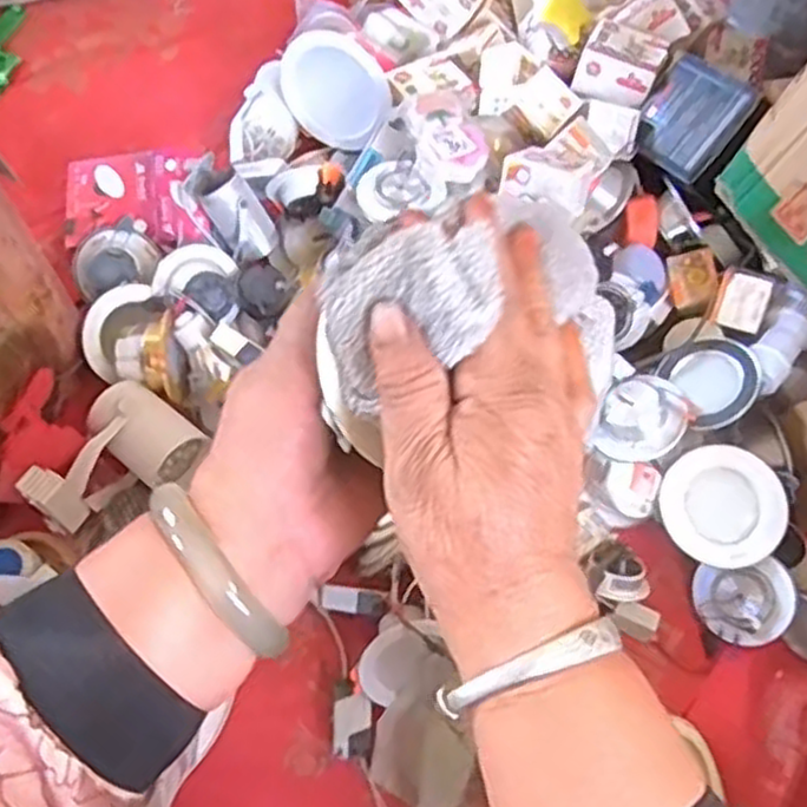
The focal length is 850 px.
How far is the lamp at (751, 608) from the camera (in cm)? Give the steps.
Edges: (692, 601), (798, 601)
Actual span ≈ 9.8 cm
Span in the image = 798 - 692 = 106 px
Depth = focal length × actual span / span in the image = 850 × 9.8 / 106 = 78.6 cm
